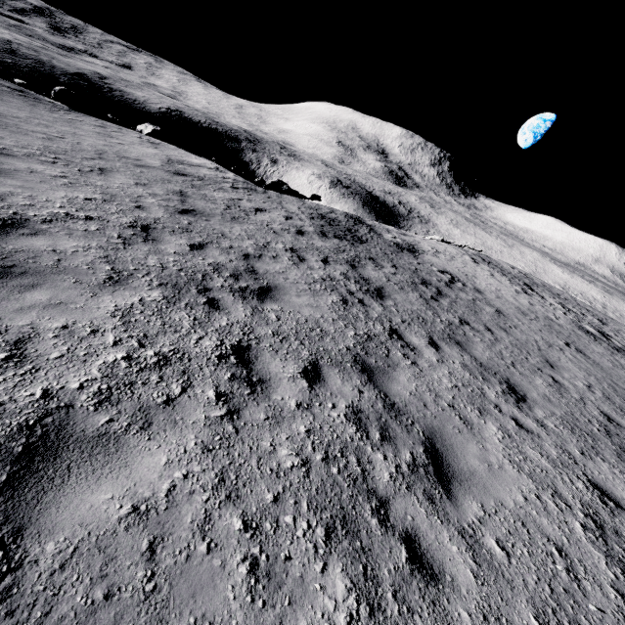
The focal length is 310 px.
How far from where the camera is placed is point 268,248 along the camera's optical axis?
874cm

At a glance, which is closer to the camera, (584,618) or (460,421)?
(584,618)

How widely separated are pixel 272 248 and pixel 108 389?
21.4 feet

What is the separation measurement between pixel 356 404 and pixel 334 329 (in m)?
2.04

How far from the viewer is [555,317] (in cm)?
1691

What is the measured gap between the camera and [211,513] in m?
2.33

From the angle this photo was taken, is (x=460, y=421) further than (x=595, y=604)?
Yes

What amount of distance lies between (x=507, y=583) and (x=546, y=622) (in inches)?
13.0

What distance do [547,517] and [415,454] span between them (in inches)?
69.0

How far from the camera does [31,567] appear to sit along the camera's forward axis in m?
1.71

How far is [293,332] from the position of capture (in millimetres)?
5286

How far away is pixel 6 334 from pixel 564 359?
1396 cm

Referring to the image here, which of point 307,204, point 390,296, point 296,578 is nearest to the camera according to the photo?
point 296,578

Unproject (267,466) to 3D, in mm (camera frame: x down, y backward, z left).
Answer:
(1403, -2868, 411)

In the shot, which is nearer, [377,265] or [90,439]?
[90,439]

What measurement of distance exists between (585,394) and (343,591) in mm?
9506

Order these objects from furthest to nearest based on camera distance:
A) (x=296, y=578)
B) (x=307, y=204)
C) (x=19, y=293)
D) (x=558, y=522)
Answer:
(x=307, y=204) → (x=558, y=522) → (x=19, y=293) → (x=296, y=578)

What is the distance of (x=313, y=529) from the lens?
2540 millimetres

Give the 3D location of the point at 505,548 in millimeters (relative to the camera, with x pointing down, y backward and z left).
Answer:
(2368, -3157, -1939)

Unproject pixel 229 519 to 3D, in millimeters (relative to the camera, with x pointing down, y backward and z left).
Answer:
(1546, -2341, 620)

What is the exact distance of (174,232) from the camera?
695 centimetres

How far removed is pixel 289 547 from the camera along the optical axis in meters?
2.35

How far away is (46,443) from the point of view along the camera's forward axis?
2.29 metres
